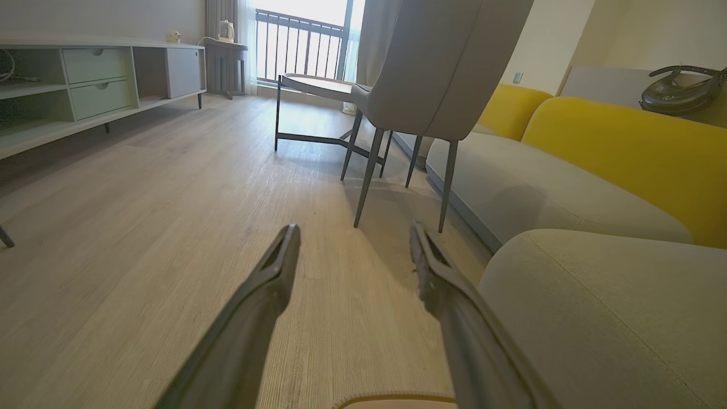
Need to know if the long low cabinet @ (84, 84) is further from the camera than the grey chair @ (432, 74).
yes
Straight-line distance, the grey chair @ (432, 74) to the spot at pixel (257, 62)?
~3.5 m
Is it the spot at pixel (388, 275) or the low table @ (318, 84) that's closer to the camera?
the spot at pixel (388, 275)
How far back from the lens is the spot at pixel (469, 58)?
~0.9 m
